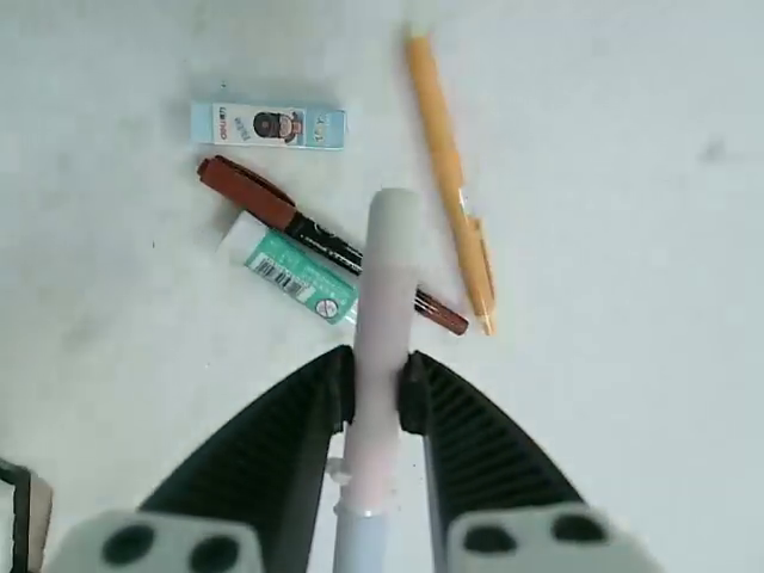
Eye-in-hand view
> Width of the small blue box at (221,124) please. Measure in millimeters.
16 mm
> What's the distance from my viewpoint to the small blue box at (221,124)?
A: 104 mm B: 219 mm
B
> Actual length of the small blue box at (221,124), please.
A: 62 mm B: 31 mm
A
